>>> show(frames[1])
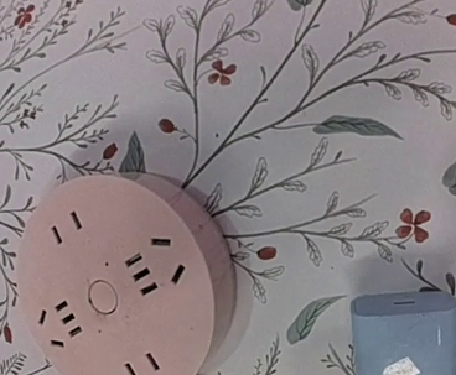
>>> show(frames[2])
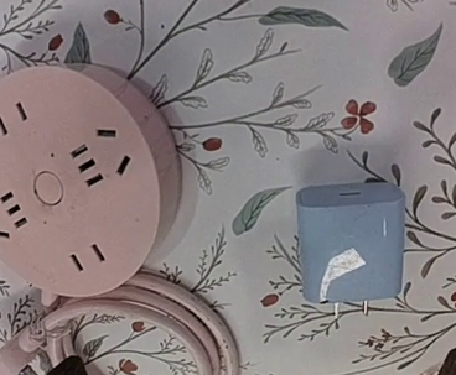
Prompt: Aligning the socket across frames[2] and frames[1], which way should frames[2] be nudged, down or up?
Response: down

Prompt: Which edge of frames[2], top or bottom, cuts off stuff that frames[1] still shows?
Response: top

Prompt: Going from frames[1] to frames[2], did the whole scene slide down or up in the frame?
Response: up

